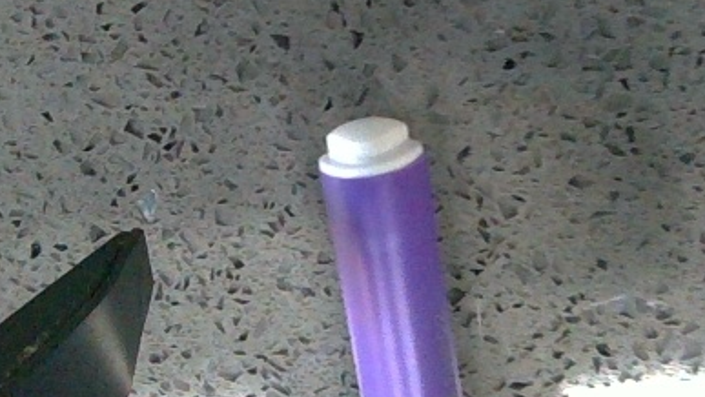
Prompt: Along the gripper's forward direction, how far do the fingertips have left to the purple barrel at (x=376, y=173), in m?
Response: Estimated 0.007 metres.

